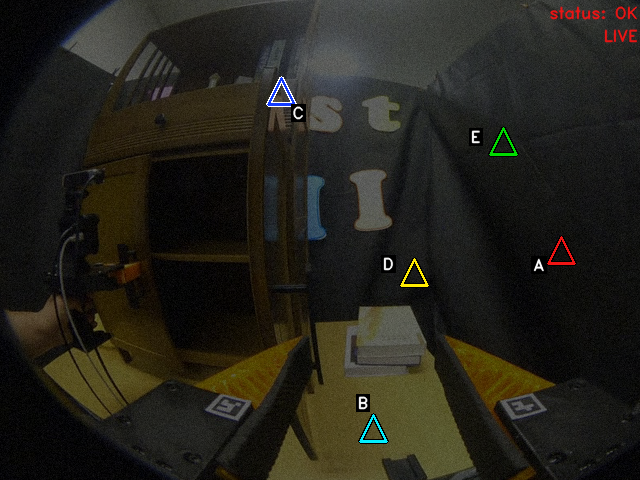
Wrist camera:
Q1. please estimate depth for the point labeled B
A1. 37.4 cm.

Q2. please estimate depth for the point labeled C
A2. 41.4 cm.

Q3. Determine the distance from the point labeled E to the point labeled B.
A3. 89.1 cm.

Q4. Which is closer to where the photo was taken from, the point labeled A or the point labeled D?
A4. The point labeled A.

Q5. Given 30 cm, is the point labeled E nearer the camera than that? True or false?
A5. False.

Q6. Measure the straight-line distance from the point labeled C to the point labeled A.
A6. 70.6 cm.

